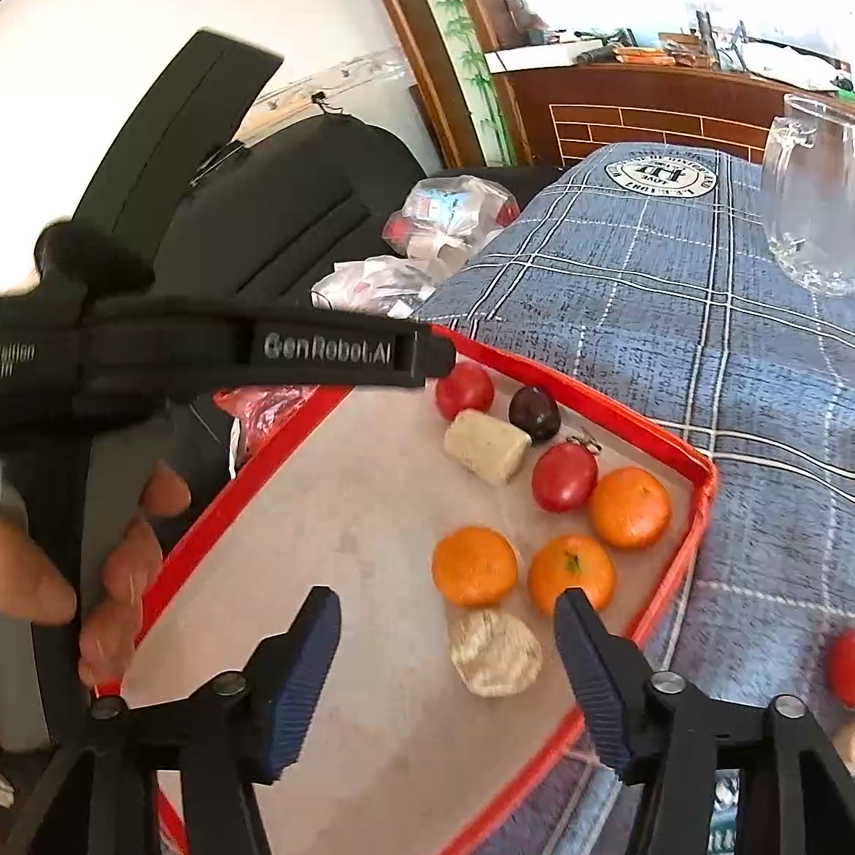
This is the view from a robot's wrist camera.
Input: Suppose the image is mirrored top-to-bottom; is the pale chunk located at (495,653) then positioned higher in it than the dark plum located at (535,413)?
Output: yes
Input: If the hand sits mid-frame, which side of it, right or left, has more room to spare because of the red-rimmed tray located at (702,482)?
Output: left
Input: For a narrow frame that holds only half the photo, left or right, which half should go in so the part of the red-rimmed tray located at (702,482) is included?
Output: right
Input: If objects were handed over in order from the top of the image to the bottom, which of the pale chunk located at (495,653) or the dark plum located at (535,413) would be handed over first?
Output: the dark plum
